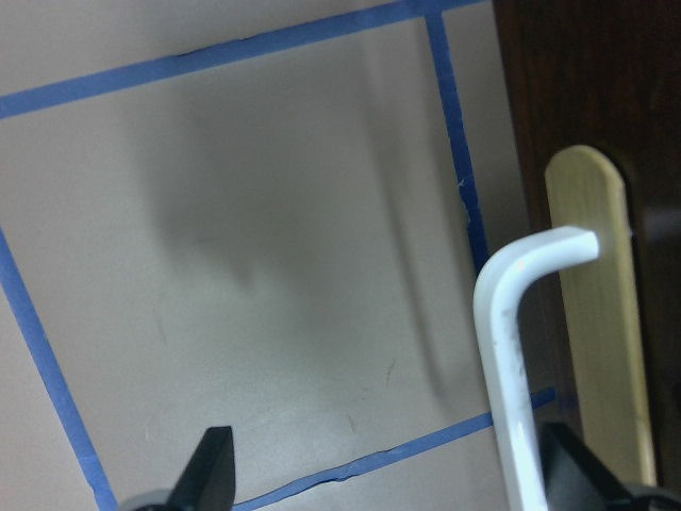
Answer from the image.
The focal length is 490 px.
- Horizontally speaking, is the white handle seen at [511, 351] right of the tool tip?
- yep
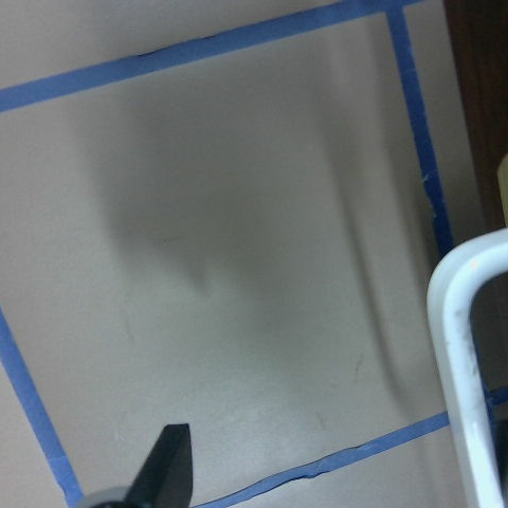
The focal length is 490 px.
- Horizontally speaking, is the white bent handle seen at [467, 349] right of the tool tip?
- yep
